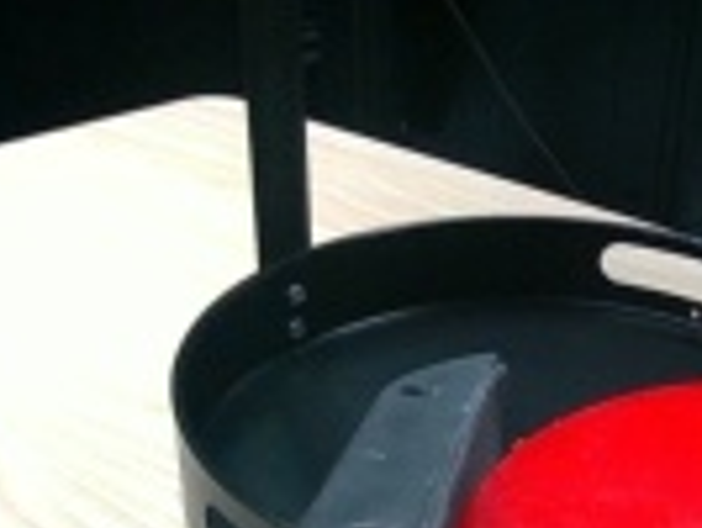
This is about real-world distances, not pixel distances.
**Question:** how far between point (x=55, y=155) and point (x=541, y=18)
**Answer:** About 126.9 centimeters, straight-line.

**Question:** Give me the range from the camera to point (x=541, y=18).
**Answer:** About 183.2 centimeters from the camera.

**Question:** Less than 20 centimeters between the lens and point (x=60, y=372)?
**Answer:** no

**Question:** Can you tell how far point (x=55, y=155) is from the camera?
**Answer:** 69.5 centimeters or so.

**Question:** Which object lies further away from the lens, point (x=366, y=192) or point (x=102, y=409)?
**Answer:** Point (x=366, y=192) is further away.

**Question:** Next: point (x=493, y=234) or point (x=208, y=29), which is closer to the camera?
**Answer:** Point (x=493, y=234) is nearer the lens.

